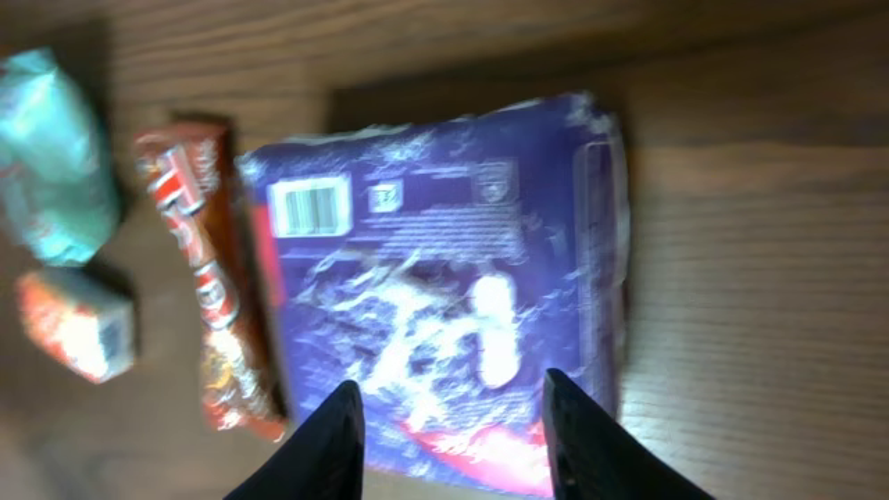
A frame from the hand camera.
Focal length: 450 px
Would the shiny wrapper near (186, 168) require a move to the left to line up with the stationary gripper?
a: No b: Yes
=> a
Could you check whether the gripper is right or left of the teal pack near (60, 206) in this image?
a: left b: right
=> b
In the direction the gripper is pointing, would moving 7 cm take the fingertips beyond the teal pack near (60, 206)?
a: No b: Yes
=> a
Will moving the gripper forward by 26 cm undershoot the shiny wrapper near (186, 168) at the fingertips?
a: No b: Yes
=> a
